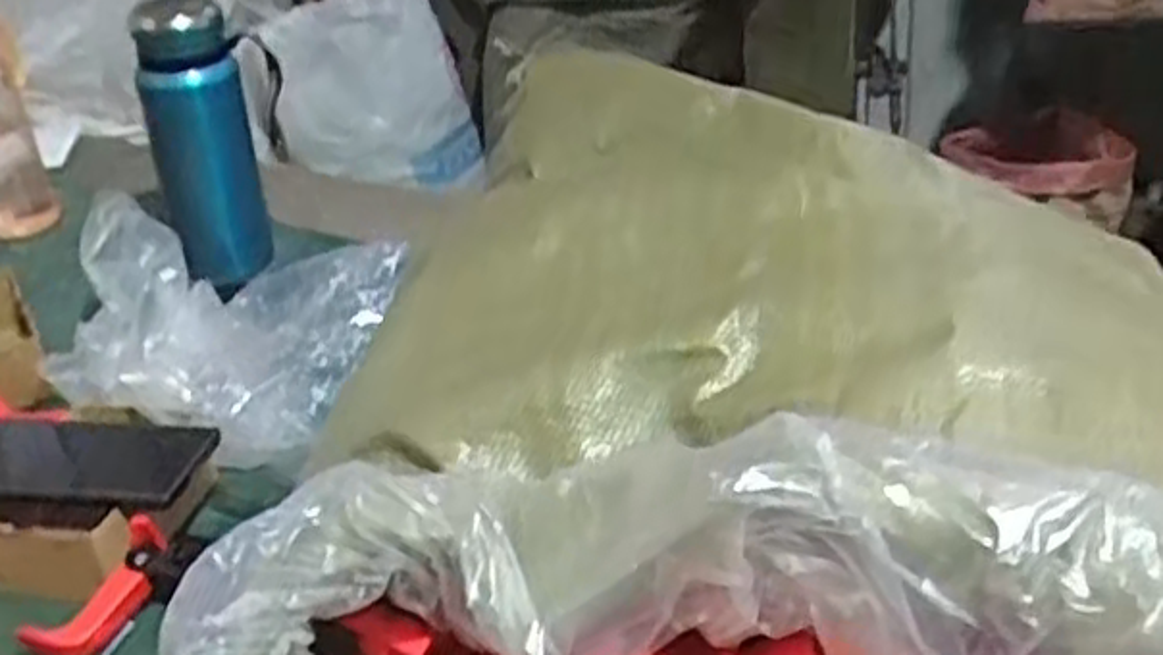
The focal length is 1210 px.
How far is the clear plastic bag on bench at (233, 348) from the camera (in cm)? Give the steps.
Endpoints: (79, 239), (382, 321)
Physical size ≈ 19.4 cm
Size in the image = sqrt((382 - 79)^2 + (321 - 239)^2) = 314 px
Distance from the camera = focal length * physical size / size in the image = 1210 * 19.4 / 314 = 74.8 cm
